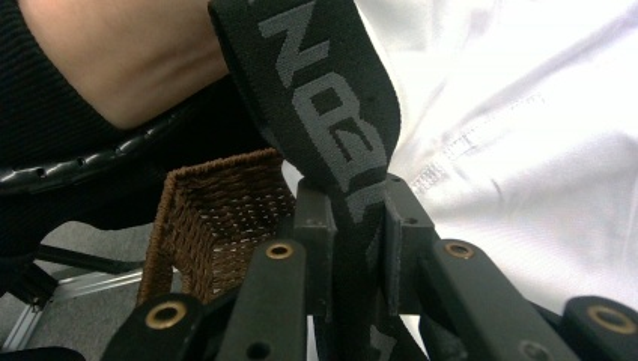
- Depth estimate for the spot at pixel column 103, row 339, please.
(a) 339 mm (b) 194 mm (c) 591 mm (d) 1031 mm
- (d) 1031 mm
- For this image, is the camera closer to the spot at pixel column 336, row 197 or not, when compared with the spot at pixel column 410, row 172?
(a) No (b) Yes
- (b) Yes
- Tell me if the spot at pixel column 253, row 106 is nearer to the camera than 200 mm.
(a) Yes (b) No
- (a) Yes
- Camera distance of the spot at pixel column 384, row 202?
(a) 29 mm (b) 84 mm (c) 50 mm
- (b) 84 mm
- does the camera sit more than 30 mm from the spot at pixel column 304, row 51
(a) Yes (b) No
- (a) Yes
- Report the depth value at the spot at pixel column 247, row 254.
(a) 234 mm (b) 577 mm (c) 367 mm (d) 149 mm
- (c) 367 mm
